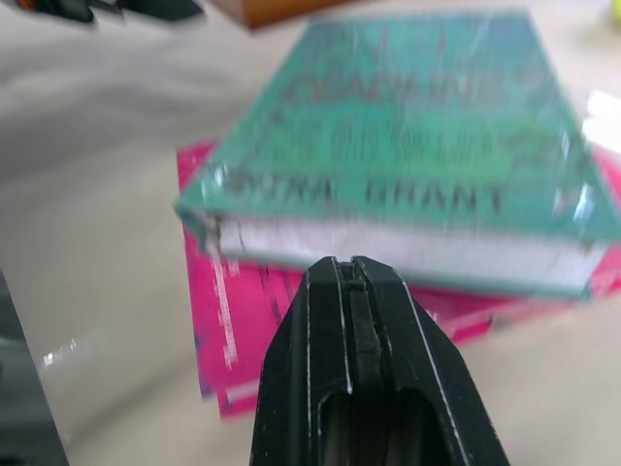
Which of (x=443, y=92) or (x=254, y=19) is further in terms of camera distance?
(x=254, y=19)

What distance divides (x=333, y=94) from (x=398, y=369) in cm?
18.6

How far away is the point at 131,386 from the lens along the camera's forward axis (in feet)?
0.509

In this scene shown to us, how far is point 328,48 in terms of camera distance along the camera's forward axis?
255mm

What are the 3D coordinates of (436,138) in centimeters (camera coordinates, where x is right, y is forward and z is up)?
(5.9, 17.4, 4.3)

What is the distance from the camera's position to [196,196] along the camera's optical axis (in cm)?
15.7

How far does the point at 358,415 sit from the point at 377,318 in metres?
0.016

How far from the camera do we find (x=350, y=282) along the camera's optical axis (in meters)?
0.075

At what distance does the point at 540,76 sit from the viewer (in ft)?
0.666

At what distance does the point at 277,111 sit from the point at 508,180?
0.402 feet

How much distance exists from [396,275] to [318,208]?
2.83 inches

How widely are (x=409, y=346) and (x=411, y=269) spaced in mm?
90

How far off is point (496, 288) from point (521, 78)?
0.129 meters

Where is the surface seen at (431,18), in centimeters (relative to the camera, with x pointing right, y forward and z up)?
(8.7, 26.4, 14.9)

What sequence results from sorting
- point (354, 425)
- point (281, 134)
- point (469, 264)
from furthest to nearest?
point (281, 134) → point (469, 264) → point (354, 425)

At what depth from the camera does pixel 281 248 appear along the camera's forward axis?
0.507 ft

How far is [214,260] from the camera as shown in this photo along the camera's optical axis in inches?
6.56

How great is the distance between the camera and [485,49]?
230mm

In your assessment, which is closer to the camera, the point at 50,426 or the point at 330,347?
the point at 330,347

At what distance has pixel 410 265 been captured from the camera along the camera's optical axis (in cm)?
14.6

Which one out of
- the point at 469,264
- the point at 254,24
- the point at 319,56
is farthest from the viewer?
the point at 254,24

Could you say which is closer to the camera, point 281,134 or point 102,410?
point 102,410

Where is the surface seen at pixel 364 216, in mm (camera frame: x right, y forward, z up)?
(21, 139, 5)
